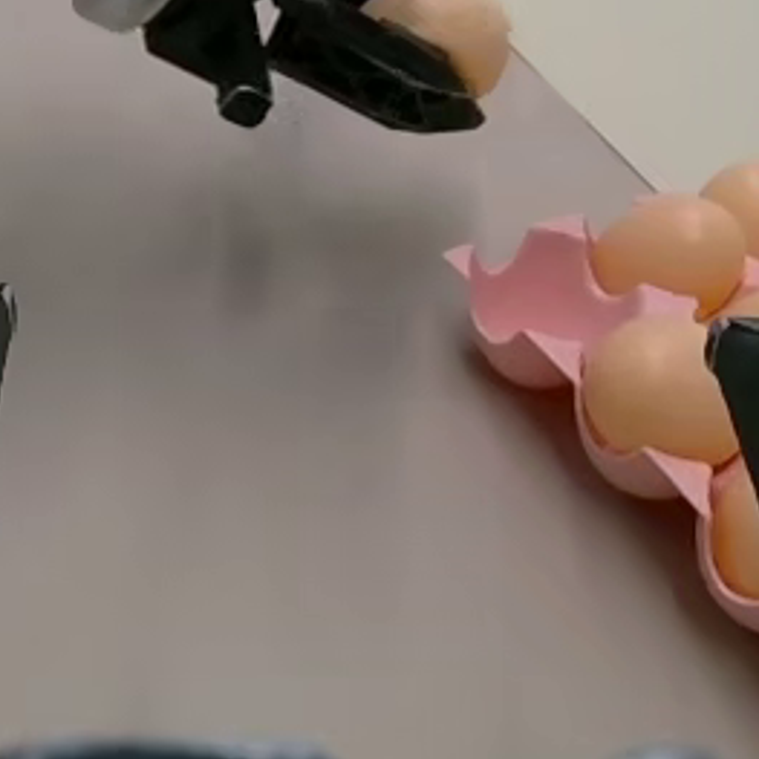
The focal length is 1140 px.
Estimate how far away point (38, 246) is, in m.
0.33
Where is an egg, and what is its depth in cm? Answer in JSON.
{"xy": [645, 385], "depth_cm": 27.5}
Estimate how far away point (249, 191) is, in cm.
37.3
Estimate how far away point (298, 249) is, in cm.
35.6
